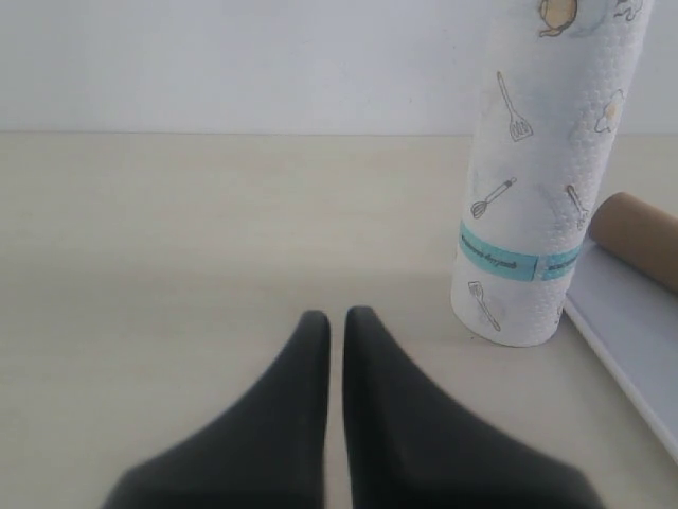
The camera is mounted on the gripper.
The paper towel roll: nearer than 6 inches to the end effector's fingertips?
No
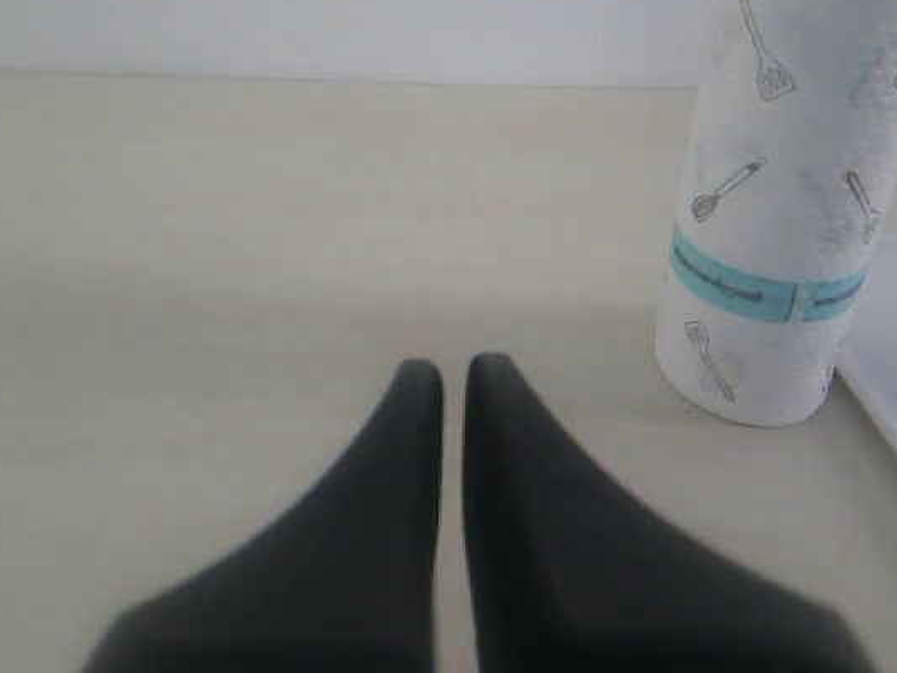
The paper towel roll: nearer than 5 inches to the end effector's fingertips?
No
